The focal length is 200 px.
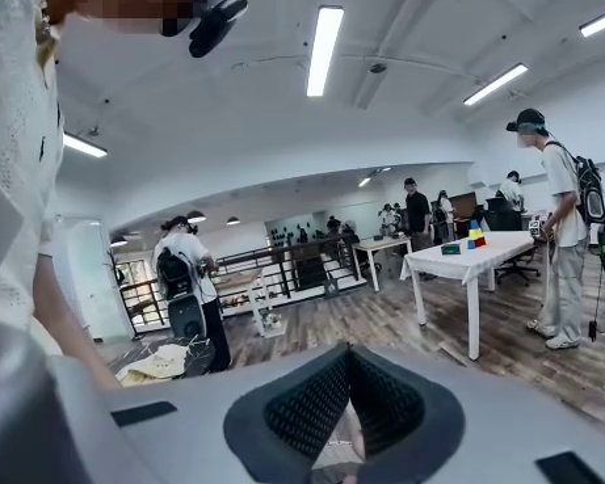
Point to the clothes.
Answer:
(162, 361)

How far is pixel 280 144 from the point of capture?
4.026 meters

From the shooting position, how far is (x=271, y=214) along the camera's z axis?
612.3 centimetres

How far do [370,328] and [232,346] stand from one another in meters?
1.969

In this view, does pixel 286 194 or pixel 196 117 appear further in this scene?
pixel 286 194

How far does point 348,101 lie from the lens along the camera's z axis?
3.921 meters

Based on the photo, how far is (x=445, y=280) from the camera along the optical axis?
2.916 metres

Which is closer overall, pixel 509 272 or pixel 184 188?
pixel 509 272

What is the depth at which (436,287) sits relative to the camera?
2750mm

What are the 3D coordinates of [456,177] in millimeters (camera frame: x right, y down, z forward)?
(4842, -2172, 4979)

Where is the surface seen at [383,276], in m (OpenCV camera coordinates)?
(1.903, 0.815, 4.329)

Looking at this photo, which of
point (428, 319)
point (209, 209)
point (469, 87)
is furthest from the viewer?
point (209, 209)

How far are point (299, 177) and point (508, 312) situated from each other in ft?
13.711

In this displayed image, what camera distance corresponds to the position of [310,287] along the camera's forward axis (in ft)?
15.140

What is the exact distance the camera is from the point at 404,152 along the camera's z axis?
403.9 centimetres

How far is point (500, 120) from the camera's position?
2.944 meters

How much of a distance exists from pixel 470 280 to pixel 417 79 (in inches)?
169.00

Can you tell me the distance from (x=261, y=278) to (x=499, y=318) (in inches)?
150.02
